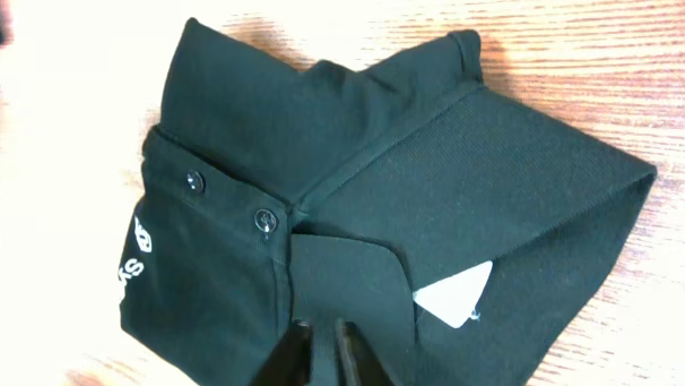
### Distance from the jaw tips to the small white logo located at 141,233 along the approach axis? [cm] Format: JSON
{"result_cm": 12.5}

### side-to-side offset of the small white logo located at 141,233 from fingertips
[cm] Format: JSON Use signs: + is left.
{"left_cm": 11.3}

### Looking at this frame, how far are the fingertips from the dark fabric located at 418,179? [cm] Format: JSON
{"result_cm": 8.8}

